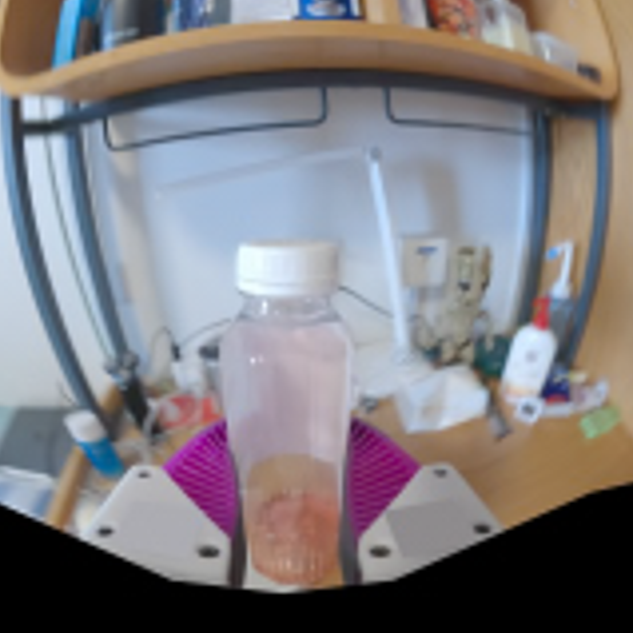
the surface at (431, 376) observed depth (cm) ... 50.1
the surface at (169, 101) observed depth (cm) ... 33.1
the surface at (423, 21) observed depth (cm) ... 24.9
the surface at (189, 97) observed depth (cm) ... 33.5
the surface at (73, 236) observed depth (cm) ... 49.6
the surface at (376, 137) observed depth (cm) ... 50.3
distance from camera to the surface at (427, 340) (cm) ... 63.3
